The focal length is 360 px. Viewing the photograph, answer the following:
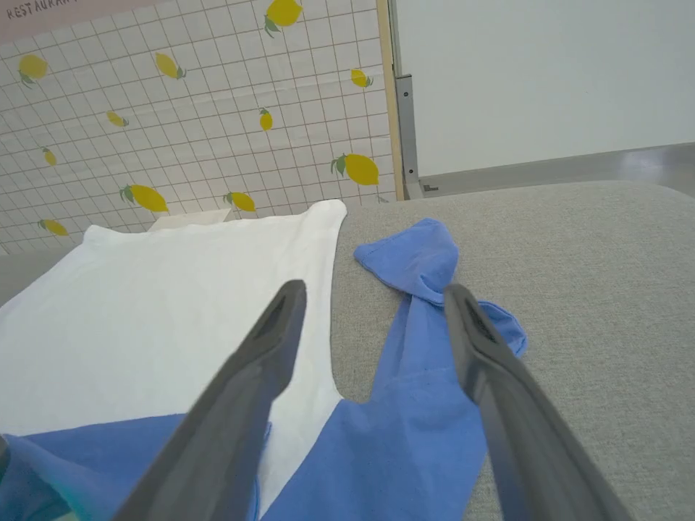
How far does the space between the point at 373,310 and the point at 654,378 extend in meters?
0.181

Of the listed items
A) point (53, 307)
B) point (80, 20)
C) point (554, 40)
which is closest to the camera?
point (53, 307)

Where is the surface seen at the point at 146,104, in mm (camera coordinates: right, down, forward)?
(-470, -365, 844)

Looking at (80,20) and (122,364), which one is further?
(80,20)

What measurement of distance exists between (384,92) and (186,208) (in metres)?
0.620

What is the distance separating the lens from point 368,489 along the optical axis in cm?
17.1

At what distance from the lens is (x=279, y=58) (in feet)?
2.530

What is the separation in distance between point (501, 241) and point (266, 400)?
0.981 ft

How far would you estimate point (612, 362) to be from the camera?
211 mm

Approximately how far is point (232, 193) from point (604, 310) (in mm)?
912

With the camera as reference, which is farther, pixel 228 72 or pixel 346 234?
pixel 228 72

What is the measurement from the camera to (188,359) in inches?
10.59

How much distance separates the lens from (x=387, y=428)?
0.179 metres

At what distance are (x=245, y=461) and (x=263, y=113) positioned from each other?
0.881 m

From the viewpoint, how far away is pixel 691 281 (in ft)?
0.833

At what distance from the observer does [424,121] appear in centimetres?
99.7

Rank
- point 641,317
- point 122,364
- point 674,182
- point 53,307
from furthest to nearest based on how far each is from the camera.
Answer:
point 674,182
point 53,307
point 122,364
point 641,317

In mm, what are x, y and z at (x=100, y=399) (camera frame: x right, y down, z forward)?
(-173, 98, 254)

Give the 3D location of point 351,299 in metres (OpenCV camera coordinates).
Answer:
(0.004, 0.032, 0.290)

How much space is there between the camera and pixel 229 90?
815mm

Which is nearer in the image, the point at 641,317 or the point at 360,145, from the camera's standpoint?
the point at 641,317

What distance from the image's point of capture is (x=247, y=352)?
0.081 m

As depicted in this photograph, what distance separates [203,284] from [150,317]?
0.053 m
